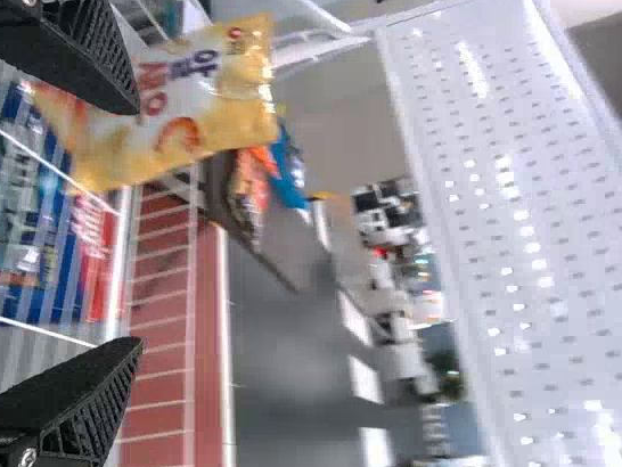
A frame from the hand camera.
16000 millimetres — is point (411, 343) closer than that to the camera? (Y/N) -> Y
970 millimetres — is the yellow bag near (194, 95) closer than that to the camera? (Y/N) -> Y
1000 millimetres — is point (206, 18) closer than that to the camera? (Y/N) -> N
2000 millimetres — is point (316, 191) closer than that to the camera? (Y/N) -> N
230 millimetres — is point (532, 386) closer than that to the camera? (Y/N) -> N
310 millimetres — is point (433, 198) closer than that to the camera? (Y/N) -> N
